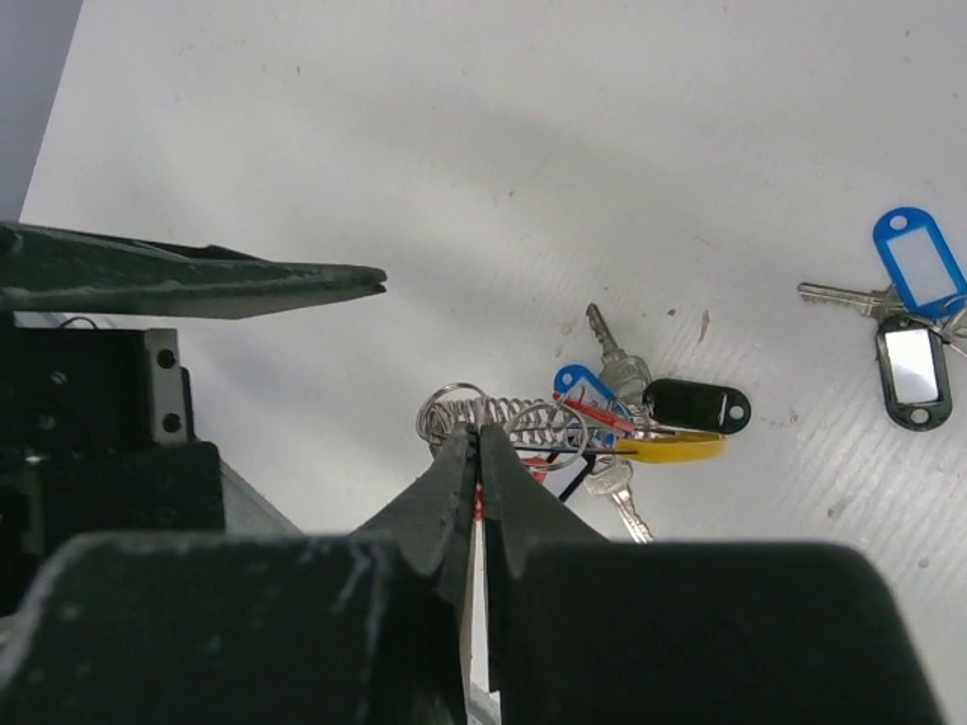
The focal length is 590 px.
Prompt: Imagine sliding the silver key at (x=881, y=302) to where the black-tagged key at (x=680, y=404) is: how far left/right, up/down and forward/back does it go, by the camera's axes?
Response: Left: 7.5 centimetres / down: 4.5 centimetres / forward: 3.2 centimetres

Prompt: Which way along the image's horizontal axis does the black-tagged key at (x=680, y=404) need to go to meet the blue-tagged key at (x=925, y=272)? Reply with left or right.
Response: Right

Prompt: Does the black-tagged key at (x=680, y=404) stay within the width that fits between gripper fingers opened to 4.3 centimetres?
Response: Yes

